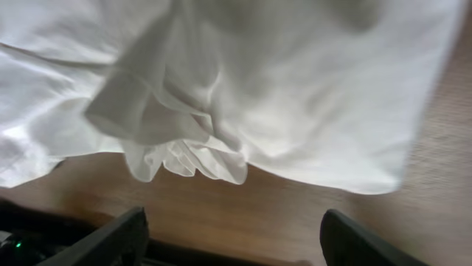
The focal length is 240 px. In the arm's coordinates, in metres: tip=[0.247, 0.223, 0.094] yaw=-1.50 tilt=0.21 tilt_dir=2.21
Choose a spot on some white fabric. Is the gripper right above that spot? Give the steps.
White fabric: pixel (296, 96)
Spot straight below the gripper: (257, 113)
Offset right in the image: about 0.026 m
Offset up in the image: about 0.013 m
Image right, in the arm's axes = (cos(yaw), sin(yaw)) = (cos(-1.50), sin(-1.50)) = (0.071, -0.997)
Image up, in the arm's axes = (-sin(yaw), cos(yaw)) = (0.997, 0.071)
Move = offset right * image right + offset up * image up = 0.026 * (0.071, -0.997) + 0.013 * (0.997, 0.071) = (0.015, -0.025) m
Target = tip + move = (0.247, 0.223) + (0.015, -0.025) = (0.262, 0.198) m
Distance to move = sqrt(0.015^2 + (-0.025)^2) = 0.029 m
Lined up (within 0.02 m)? 0.029 >= 0.02, so no
